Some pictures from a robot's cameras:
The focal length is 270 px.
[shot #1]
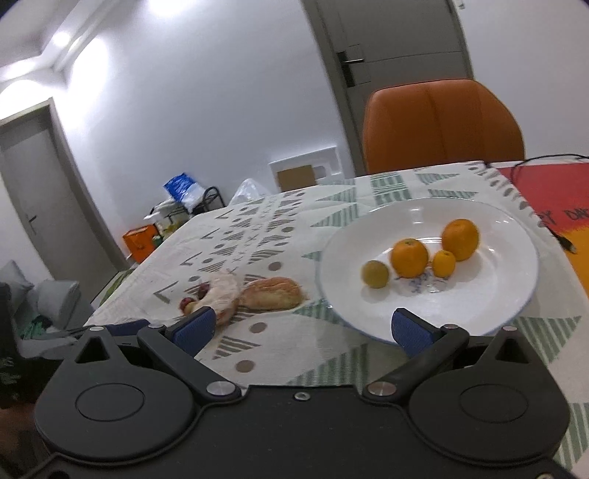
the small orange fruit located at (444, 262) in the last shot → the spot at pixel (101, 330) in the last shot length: 25.1cm
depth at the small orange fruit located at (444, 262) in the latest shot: 22.7cm
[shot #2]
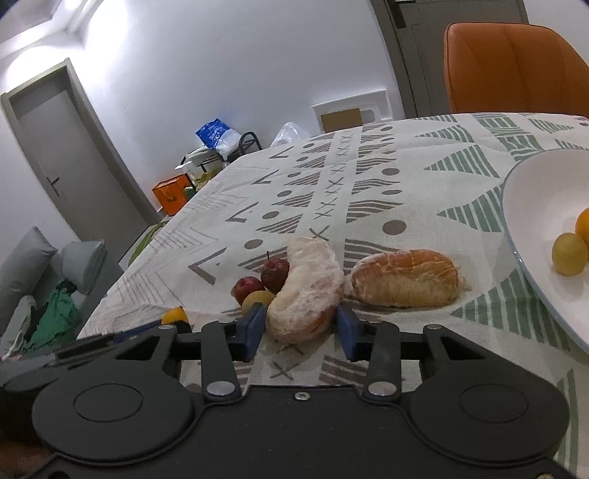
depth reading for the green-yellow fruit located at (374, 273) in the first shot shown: 24.4cm
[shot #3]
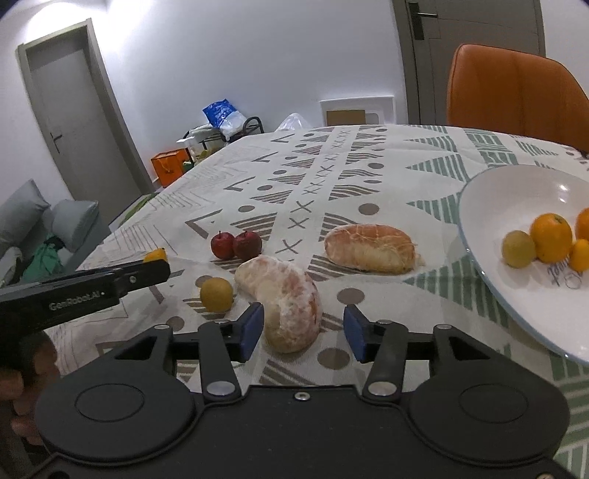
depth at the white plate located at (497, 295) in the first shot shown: 18.5cm
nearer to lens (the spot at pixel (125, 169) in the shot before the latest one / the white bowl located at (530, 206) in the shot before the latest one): the white bowl located at (530, 206) in the shot before the latest one
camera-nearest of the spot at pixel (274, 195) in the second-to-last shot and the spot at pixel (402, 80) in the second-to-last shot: the spot at pixel (274, 195) in the second-to-last shot
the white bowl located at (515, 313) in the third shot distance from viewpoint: 10.1cm
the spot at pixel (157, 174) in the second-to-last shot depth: 234.3cm
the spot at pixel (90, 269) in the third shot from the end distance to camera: 213.9cm
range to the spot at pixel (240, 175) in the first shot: 189.7cm
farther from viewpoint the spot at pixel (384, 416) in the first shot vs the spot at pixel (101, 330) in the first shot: the spot at pixel (101, 330) in the first shot
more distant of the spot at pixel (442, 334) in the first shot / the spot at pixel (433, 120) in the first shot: the spot at pixel (433, 120) in the first shot
